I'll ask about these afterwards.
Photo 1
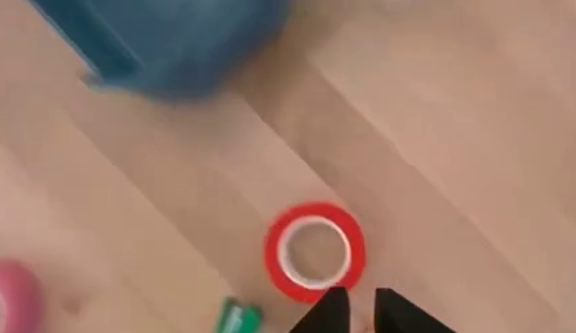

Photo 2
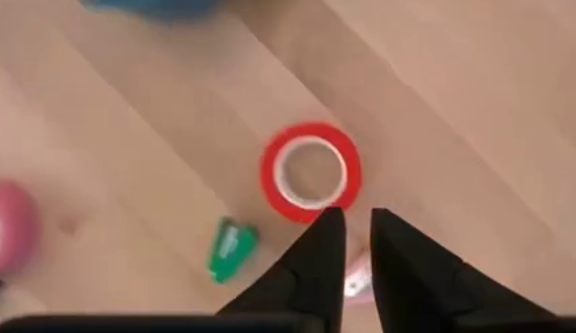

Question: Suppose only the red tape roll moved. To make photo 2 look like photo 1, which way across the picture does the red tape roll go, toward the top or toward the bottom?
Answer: toward the bottom

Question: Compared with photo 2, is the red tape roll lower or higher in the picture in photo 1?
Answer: lower

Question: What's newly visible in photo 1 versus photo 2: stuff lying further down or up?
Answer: up

